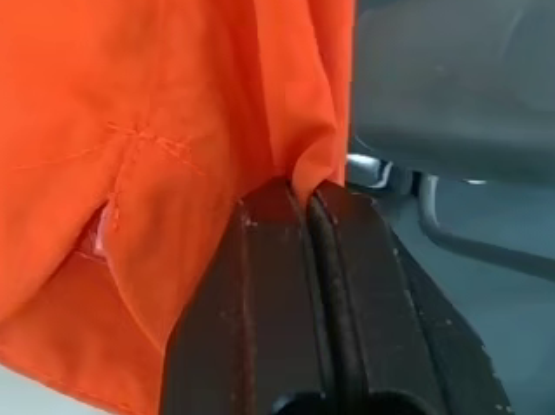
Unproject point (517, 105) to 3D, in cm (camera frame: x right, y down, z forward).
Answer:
(9.6, -4.2, 28.0)

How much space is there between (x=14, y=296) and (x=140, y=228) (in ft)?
0.072

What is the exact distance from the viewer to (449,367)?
6.6 cm

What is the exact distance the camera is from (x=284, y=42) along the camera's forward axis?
0.090 metres

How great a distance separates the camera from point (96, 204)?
10.3 cm

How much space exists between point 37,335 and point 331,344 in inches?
2.30

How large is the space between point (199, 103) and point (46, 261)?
1.32 inches

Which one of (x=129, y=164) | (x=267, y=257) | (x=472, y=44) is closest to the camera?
(x=267, y=257)

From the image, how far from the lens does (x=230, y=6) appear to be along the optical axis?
101 millimetres

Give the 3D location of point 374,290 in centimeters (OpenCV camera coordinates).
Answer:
(1.0, 0.8, 7.1)

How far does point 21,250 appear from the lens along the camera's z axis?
0.334 ft

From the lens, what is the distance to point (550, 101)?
0.266 m

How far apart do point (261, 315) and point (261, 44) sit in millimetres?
39

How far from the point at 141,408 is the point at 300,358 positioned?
0.170 feet

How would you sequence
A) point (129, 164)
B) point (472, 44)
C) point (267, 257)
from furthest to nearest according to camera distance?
point (472, 44), point (129, 164), point (267, 257)

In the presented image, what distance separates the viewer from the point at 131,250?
101 mm

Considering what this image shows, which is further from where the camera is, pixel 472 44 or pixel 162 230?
pixel 472 44

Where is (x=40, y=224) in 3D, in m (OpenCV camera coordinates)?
(-0.036, 0.003, 0.102)

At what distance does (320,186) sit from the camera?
0.288 ft

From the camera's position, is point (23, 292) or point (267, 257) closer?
point (267, 257)

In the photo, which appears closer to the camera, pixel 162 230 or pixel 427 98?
pixel 162 230

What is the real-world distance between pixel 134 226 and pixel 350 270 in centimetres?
4.1

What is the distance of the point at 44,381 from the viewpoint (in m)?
0.107
